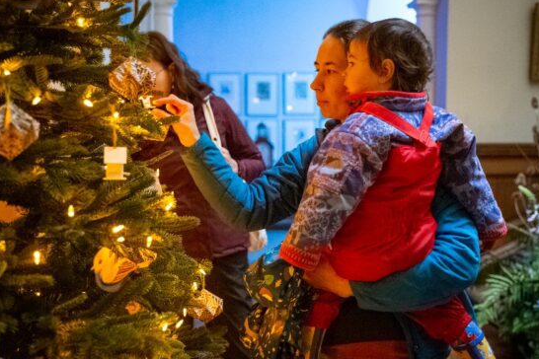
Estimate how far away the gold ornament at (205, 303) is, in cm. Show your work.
Edge pixels: (191, 298), (219, 315)
True size ~ 8.9 cm
Size in pixels = sqrt((219 - 191)**2 + (315 - 298)**2) = 33 px
Focal length ~ 760 px
Depth = focal length * true size / size in pixels = 760 * 8.9 / 33 = 205.0 cm
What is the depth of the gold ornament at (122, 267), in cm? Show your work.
Edge pixels: (100, 288), (150, 249)
True size ~ 13.7 cm
Size in pixels = sqrt((150 - 100)**2 + (288 - 249)**2) = 63 px
Depth = focal length * true size / size in pixels = 760 * 13.7 / 63 = 165.3 cm
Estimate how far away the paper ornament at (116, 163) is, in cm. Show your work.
Edge pixels: (115, 146), (115, 180)
True size ~ 7.0 cm
Size in pixels = 180 - 146 = 34 px
Depth = focal length * true size / size in pixels = 760 * 7.0 / 34 = 156.5 cm
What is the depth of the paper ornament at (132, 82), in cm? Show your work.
Edge pixels: (115, 66), (149, 94)
True size ~ 10.1 cm
Size in pixels = sqrt((149 - 115)**2 + (94 - 66)**2) = 44 px
Depth = focal length * true size / size in pixels = 760 * 10.1 / 44 = 174.5 cm
